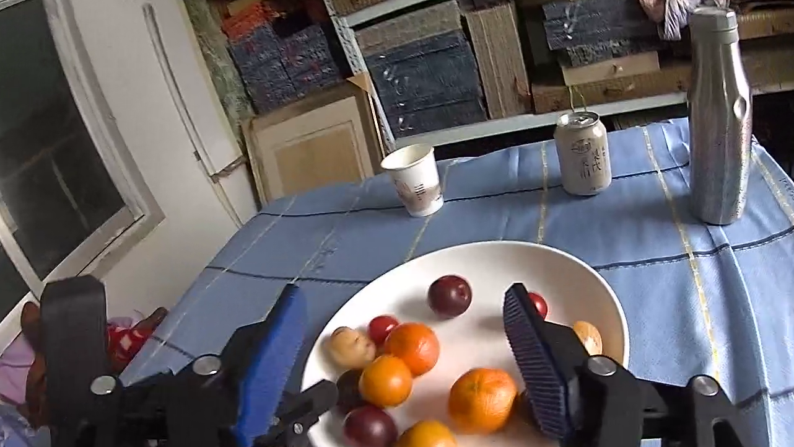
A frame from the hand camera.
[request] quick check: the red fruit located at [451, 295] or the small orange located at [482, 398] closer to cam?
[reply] The small orange.
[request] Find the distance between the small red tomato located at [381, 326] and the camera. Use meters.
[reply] 0.318 meters.
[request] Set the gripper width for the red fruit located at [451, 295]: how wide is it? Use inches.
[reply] 1.5 inches.
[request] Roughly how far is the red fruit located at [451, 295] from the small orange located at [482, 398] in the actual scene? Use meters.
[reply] 0.117 meters.
